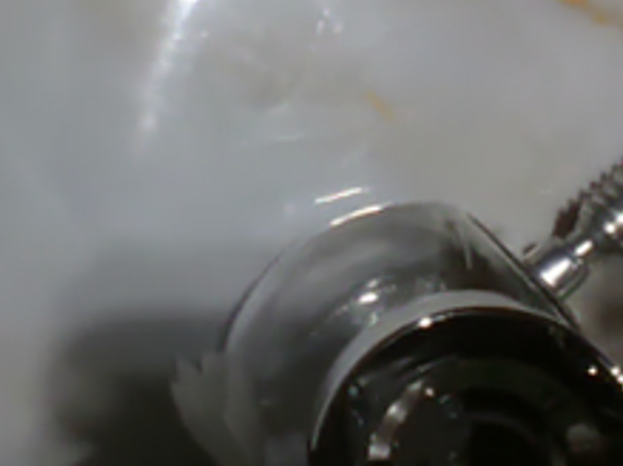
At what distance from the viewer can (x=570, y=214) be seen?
0.274m

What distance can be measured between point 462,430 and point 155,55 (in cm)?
11.6

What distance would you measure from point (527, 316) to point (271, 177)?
91 mm

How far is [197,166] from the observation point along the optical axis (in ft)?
0.886

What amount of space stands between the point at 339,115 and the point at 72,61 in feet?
0.189

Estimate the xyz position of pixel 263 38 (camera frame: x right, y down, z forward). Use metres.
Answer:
(-0.010, -0.041, 0.269)

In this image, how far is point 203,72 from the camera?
269 millimetres

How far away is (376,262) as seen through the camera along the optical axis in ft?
0.733

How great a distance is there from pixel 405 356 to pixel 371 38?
10.0 cm

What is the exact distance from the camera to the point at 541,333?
19.3cm

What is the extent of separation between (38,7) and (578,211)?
0.397ft

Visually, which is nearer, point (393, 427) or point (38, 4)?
point (393, 427)

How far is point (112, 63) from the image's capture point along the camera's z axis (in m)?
0.267

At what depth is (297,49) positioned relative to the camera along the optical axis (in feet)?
0.887

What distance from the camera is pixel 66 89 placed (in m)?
0.266

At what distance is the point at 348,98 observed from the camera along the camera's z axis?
10.72 inches

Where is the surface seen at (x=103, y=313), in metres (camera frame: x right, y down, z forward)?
(-0.044, 0.017, 0.271)

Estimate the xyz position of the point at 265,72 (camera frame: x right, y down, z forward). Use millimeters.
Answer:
(-10, -34, 270)

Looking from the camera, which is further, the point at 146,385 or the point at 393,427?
the point at 146,385

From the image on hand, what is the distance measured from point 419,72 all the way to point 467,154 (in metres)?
0.020
